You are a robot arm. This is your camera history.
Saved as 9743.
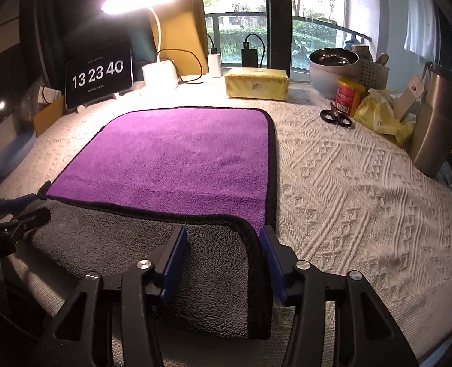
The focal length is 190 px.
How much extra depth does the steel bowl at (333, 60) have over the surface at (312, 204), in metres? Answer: 0.147 meters
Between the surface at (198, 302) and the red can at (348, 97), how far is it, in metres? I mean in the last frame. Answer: 0.365 meters
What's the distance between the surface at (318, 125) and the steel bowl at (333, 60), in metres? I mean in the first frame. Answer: 0.224 meters
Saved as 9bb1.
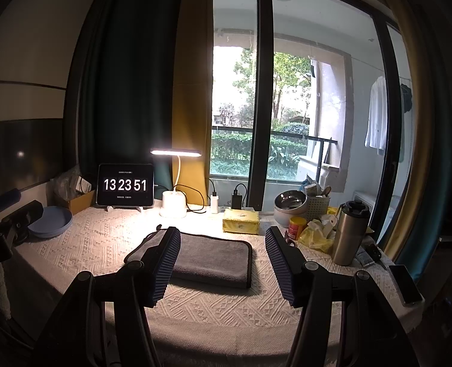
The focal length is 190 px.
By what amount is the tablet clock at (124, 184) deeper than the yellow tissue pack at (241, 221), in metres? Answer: 0.095 meters
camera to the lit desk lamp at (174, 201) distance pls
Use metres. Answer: 0.692 meters
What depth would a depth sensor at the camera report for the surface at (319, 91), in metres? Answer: 2.092 meters
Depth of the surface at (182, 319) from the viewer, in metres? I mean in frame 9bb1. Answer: 0.260 meters
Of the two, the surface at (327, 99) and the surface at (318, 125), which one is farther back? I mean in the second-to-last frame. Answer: The surface at (327, 99)
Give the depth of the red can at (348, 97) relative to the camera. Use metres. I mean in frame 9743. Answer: 0.254 meters
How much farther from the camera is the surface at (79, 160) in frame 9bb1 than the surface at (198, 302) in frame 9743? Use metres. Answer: 0.558 meters
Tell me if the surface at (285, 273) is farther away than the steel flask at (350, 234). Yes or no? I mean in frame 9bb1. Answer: No
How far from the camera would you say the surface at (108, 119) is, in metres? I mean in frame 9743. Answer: 0.320 meters
